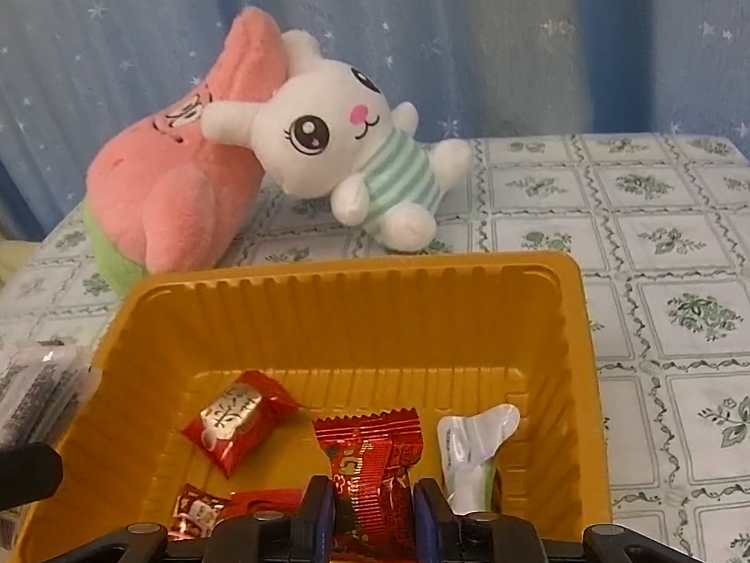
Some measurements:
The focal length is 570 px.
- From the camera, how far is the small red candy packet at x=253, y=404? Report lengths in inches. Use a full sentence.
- The range from the camera to the small red candy packet at x=253, y=404 is 12.1 in.
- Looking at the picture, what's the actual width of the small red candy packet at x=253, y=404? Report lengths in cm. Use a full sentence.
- The real-world width of the small red candy packet at x=253, y=404 is close to 3.5 cm.
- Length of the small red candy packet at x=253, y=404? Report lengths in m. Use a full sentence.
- The span of the small red candy packet at x=253, y=404 along its longest direction is 0.058 m.
